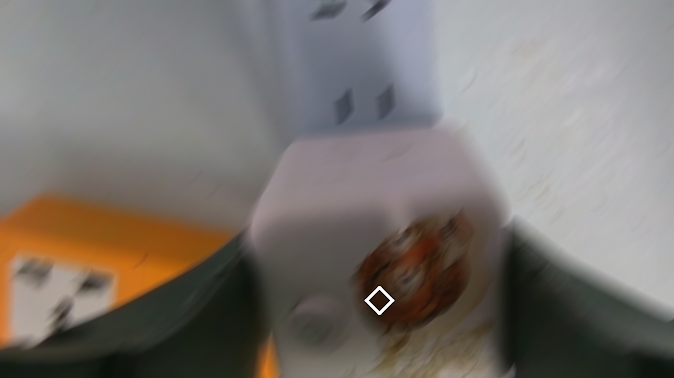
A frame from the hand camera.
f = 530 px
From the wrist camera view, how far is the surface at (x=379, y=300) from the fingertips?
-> 0.034 m.
